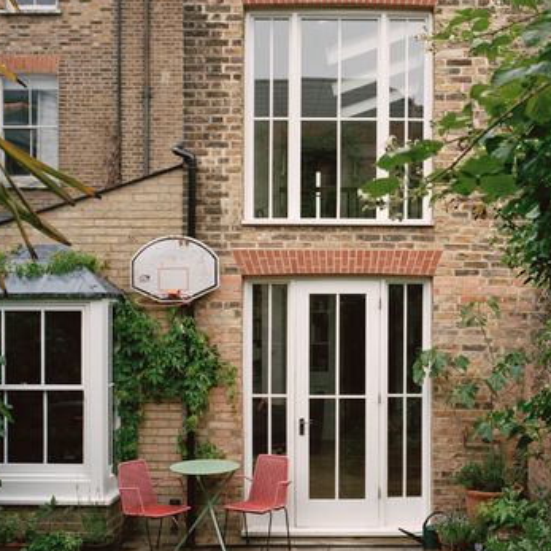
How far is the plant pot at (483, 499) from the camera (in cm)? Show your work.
Endpoints: (464, 492), (502, 492)
Physical size ≈ 33.8 cm
Size in pixels = 502 - 464 = 38 px
Focal length ≈ 1100 px
Depth = focal length * physical size / size in pixels = 1100 * 33.8 / 38 = 978.4 cm
